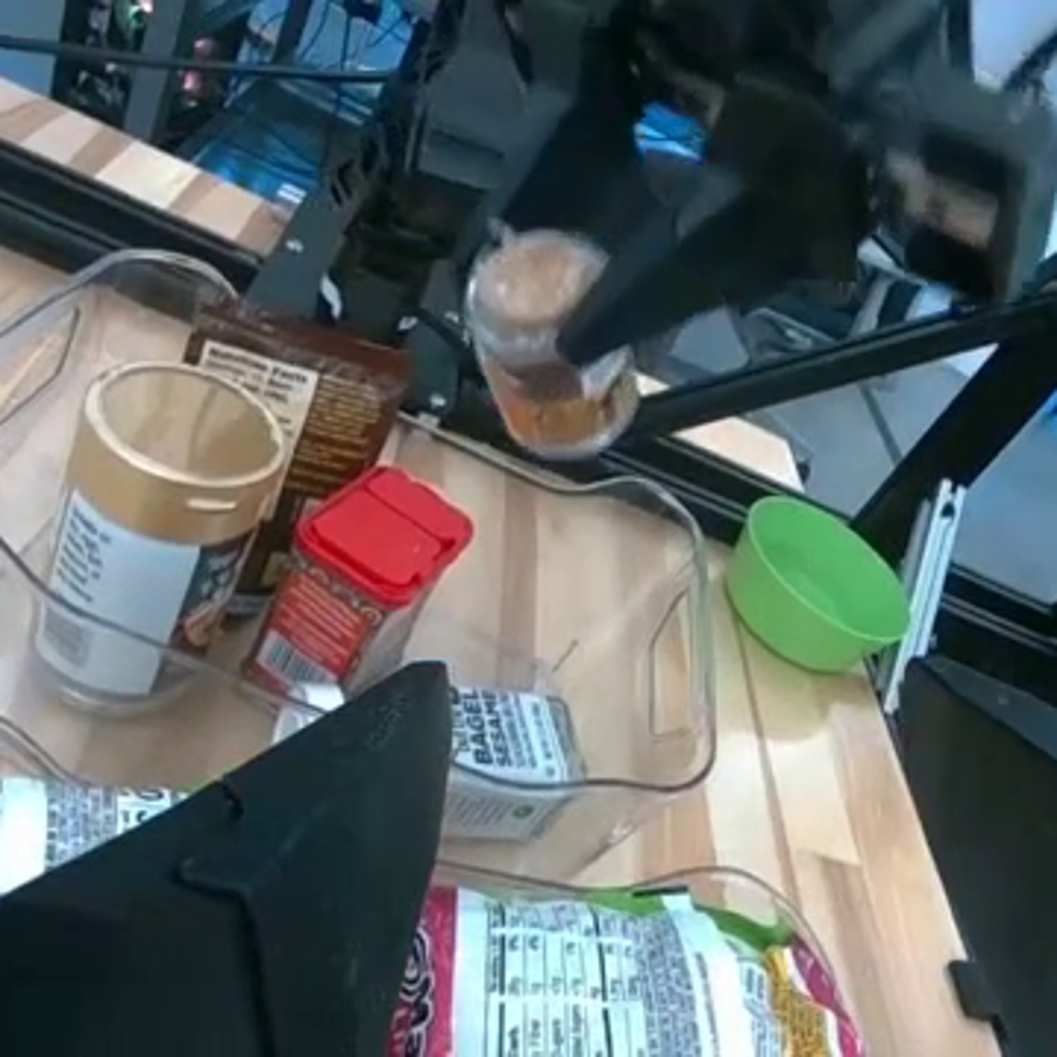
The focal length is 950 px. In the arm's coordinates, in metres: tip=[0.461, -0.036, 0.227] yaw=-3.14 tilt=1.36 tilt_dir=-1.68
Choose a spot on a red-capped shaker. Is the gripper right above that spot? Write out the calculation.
Red-capped shaker: at (359, 565)
Spot straight below the gripper: below the picture
Offset right in the picture ≈ -0.035 m
Offset up in the picture ≈ 0.186 m
Picture right, in the arm's axes = (cos(yaw), sin(yaw)) = (cos(-3.14), sin(-3.14)) = (-1.000, -0.002)
Picture up, in the arm's axes = (-sin(yaw), cos(yaw)) = (0.002, -1.000)
Move = offset right * picture right + offset up * picture up = -0.035 * (-1.000, -0.002) + 0.186 * (0.002, -1.000) = (0.035, -0.186) m
Goal = tip + move = (0.461, -0.036) + (0.035, -0.186) = (0.496, -0.222) m
Distance to move = sqrt(0.035^2 + (-0.186)^2) = 0.189 m
Lined up (within 0.02 m)? 0.189 >= 0.02, so no
